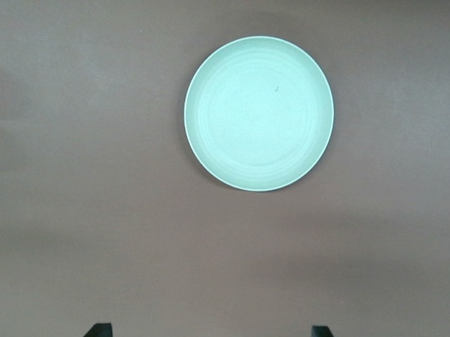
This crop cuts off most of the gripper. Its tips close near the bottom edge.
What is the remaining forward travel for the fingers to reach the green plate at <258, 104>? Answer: 38.0 centimetres
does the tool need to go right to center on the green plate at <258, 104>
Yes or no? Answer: yes
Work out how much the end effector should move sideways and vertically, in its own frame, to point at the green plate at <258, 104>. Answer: right by 4.8 centimetres, up by 18.1 centimetres
